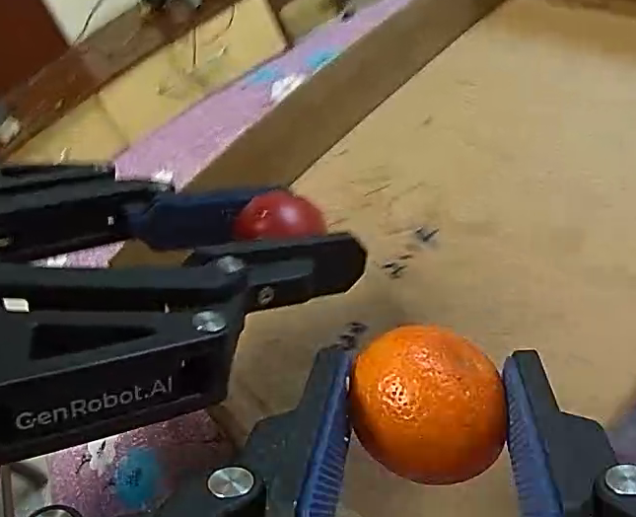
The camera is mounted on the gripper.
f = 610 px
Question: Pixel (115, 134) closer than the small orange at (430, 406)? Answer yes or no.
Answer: No

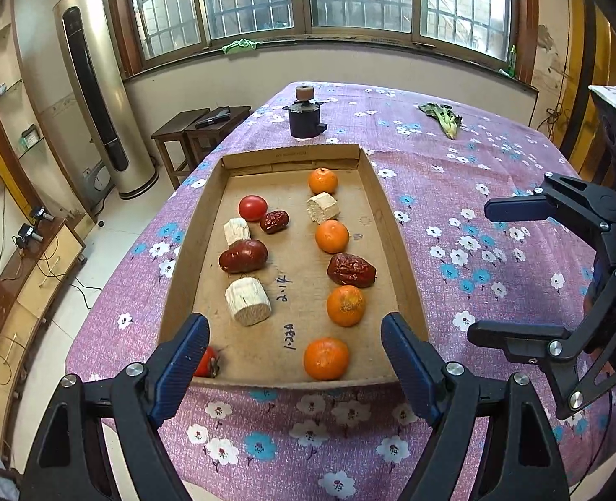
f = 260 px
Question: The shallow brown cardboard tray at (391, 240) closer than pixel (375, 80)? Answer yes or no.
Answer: Yes

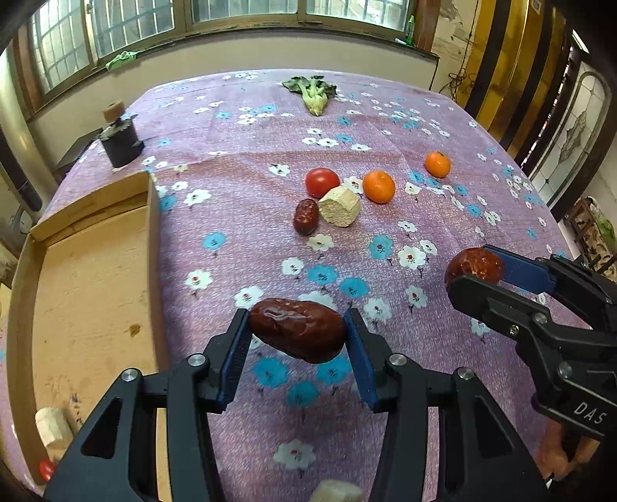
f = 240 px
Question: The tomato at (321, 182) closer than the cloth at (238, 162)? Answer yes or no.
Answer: Yes

